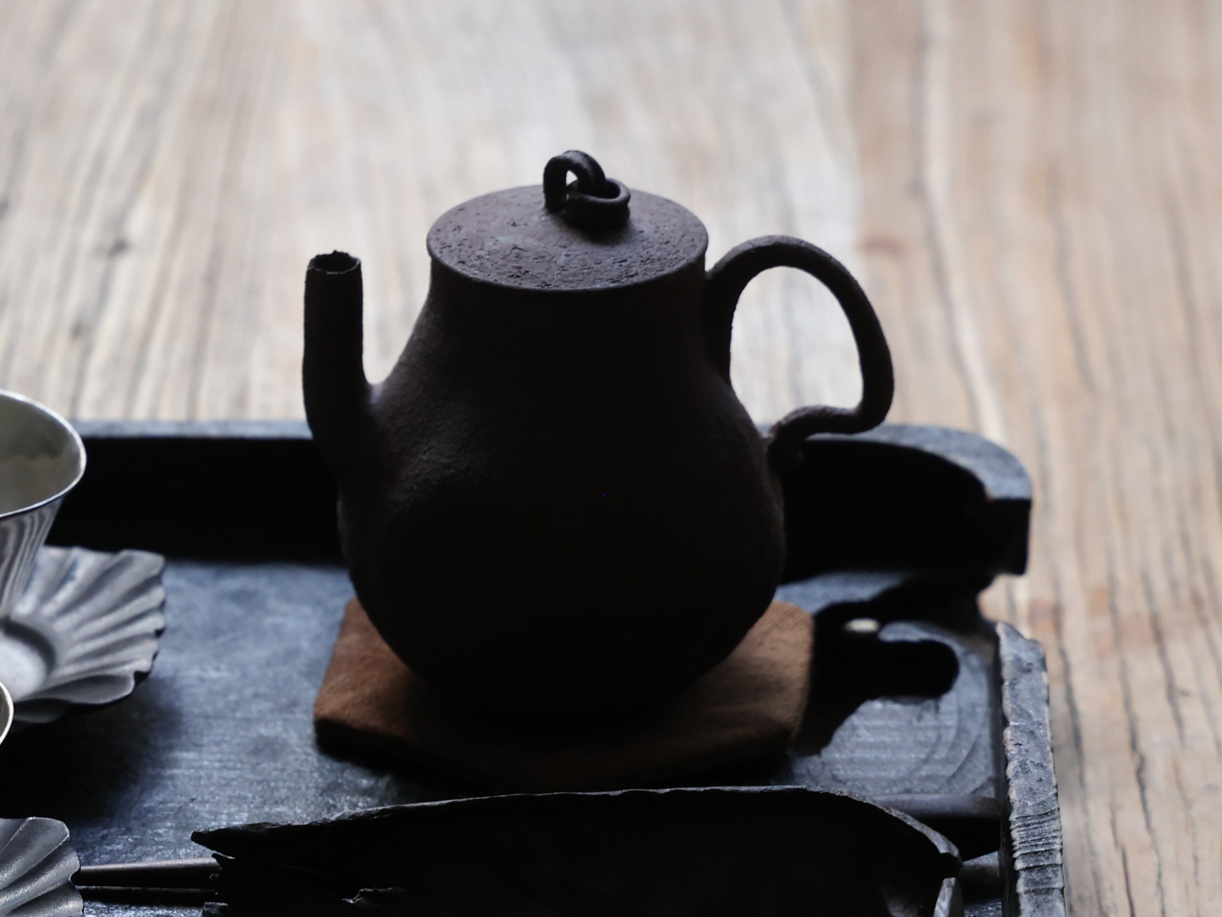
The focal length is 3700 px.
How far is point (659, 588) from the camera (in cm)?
74.6
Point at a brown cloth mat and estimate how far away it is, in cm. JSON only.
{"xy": [568, 755], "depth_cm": 76.8}
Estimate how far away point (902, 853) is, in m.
0.694
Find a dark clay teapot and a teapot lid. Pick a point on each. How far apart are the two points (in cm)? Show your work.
Dark clay teapot: pixel (564, 449), depth: about 73.8 cm
Teapot lid: pixel (568, 232), depth: about 74.3 cm
Difference across the image: about 4.3 cm
Depth difference = 74.3 - 73.8 = 0.5 cm
Total distance = sqrt(difference across the image^2 + depth difference^2) = sqrt(4.3^2 + 0.5^2) = 4.3 cm
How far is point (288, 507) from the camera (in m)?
0.884
